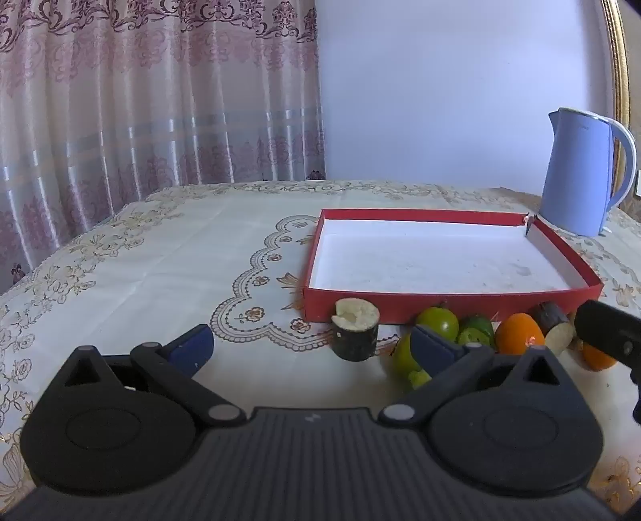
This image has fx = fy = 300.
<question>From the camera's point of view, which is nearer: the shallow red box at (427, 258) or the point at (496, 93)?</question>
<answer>The shallow red box at (427, 258)</answer>
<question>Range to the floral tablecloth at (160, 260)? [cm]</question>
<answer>35.6 centimetres</answer>
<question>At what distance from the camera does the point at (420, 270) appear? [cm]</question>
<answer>31.0 centimetres</answer>
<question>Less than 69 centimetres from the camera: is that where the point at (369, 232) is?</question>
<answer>Yep</answer>
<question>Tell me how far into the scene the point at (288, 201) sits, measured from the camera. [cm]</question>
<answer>54.4 centimetres</answer>
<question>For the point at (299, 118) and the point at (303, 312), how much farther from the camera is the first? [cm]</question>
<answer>97.8 centimetres</answer>
